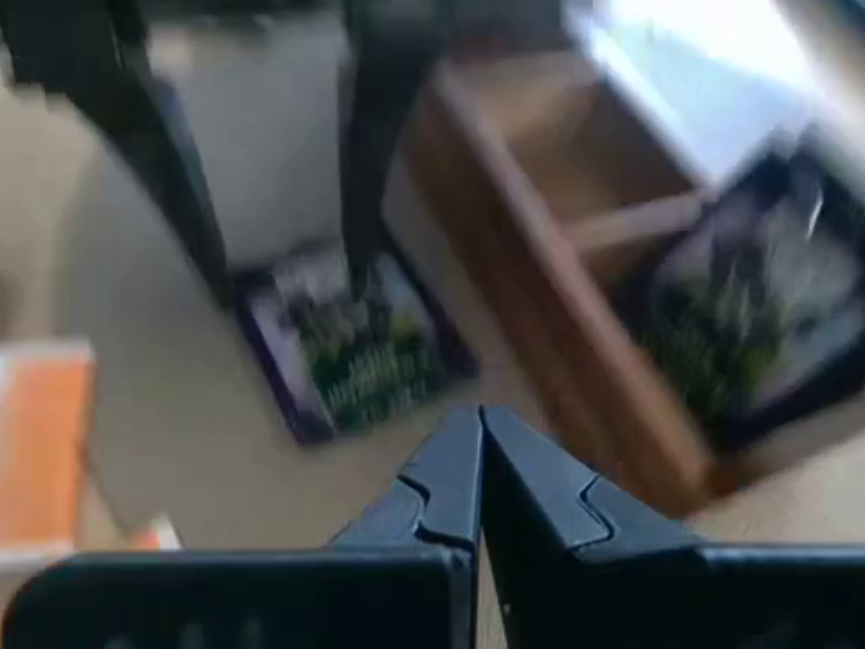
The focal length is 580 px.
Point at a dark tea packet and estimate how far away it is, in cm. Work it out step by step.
Location: (790, 291)
Endpoints: (710, 204), (851, 396)
Size in pixels = √((851 - 710)² + (396 - 204)²) = 238 px
Physical size ≈ 6.6 cm
Distance = focal length × physical size / size in pixels = 580 × 6.6 / 238 = 16.1 cm
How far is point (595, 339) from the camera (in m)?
0.163
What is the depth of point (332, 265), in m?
0.217
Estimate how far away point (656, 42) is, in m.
0.332
